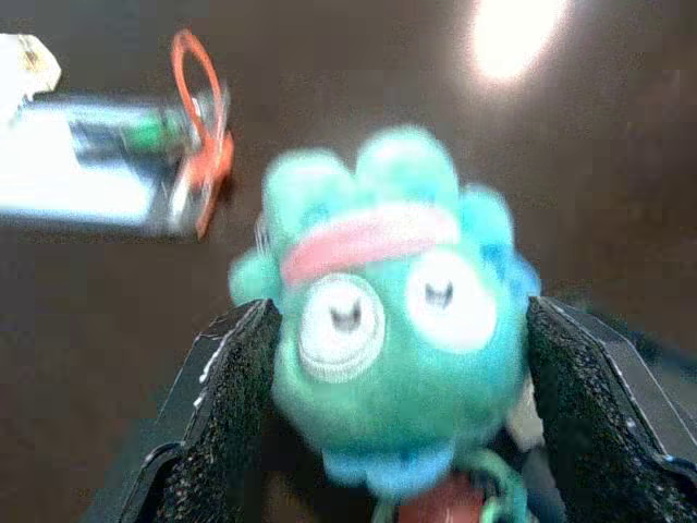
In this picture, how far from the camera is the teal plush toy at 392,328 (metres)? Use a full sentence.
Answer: The camera is separated from the teal plush toy at 392,328 by 0.095 meters.
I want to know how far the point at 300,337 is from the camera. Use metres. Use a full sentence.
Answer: The depth of the point at 300,337 is 0.103 meters.
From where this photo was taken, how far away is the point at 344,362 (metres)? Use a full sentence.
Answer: The point at 344,362 appears at a camera distance of 0.096 meters.
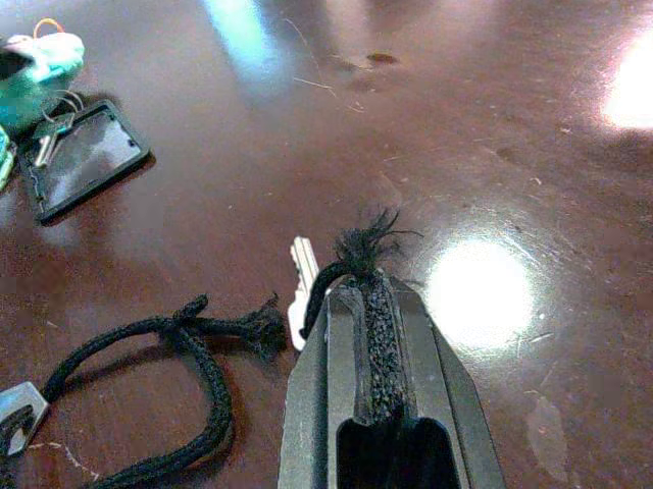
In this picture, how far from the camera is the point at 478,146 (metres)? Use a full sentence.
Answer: The camera is separated from the point at 478,146 by 0.170 meters.
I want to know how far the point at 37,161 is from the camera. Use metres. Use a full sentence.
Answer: The depth of the point at 37,161 is 0.245 meters.
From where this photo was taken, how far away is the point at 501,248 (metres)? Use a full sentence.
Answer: The point at 501,248 appears at a camera distance of 0.136 meters.
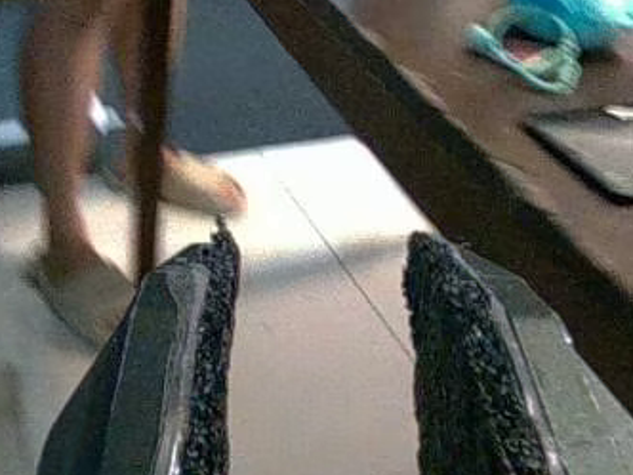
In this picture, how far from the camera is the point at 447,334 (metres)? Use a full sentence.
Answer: The camera is separated from the point at 447,334 by 0.094 meters.
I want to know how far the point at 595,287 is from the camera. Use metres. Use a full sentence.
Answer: The depth of the point at 595,287 is 0.259 meters.
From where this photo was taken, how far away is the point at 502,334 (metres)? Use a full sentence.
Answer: The point at 502,334 appears at a camera distance of 0.086 meters.
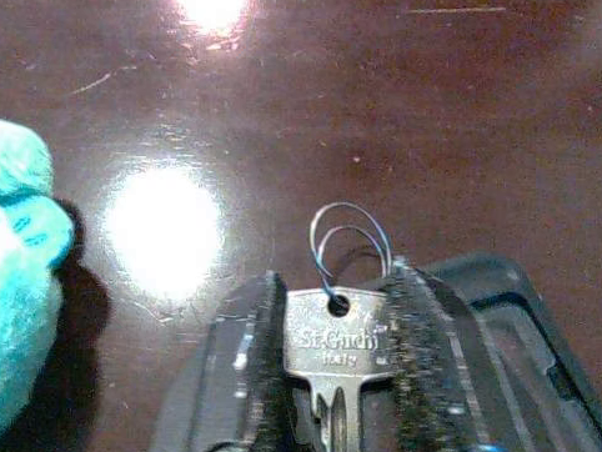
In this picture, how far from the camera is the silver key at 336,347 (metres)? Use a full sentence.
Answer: The camera is separated from the silver key at 336,347 by 0.103 meters.
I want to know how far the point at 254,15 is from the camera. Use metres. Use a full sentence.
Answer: The depth of the point at 254,15 is 0.174 meters.
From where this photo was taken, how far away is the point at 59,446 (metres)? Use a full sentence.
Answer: The point at 59,446 appears at a camera distance of 0.098 meters.
